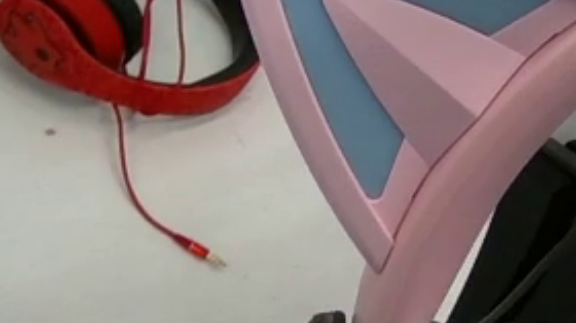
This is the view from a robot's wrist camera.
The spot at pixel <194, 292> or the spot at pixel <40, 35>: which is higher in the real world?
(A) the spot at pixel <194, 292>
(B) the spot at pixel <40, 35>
B
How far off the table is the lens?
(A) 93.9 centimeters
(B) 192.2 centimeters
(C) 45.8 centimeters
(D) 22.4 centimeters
C
